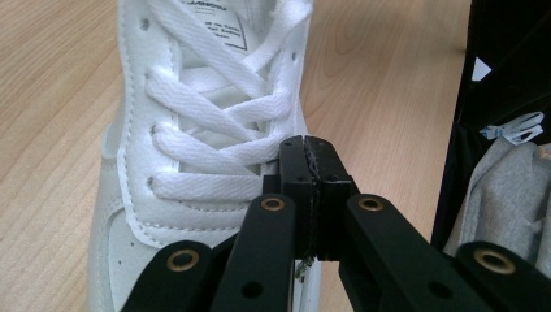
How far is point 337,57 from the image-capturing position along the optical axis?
23.5 centimetres

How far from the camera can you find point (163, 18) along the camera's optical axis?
0.258 ft

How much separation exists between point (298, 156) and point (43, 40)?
16.3 cm

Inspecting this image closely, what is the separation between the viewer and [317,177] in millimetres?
83

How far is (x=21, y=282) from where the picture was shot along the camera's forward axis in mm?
120

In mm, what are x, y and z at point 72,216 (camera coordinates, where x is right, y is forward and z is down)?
(-97, 134, 29)

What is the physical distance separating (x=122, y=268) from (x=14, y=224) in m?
0.07

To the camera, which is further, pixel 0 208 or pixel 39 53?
pixel 39 53

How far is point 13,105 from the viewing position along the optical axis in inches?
5.53

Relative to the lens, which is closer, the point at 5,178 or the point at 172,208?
the point at 172,208

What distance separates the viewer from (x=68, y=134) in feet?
0.47

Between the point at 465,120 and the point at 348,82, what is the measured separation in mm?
136

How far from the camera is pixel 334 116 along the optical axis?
21.3 centimetres

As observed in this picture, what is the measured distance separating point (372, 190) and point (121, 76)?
17.9 centimetres

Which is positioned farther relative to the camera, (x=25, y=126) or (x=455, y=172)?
(x=455, y=172)

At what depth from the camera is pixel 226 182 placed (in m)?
0.10

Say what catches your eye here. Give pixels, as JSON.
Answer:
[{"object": "laces", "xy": [207, 139]}]

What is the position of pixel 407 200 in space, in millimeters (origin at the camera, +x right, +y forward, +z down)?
(99, 212, 34)
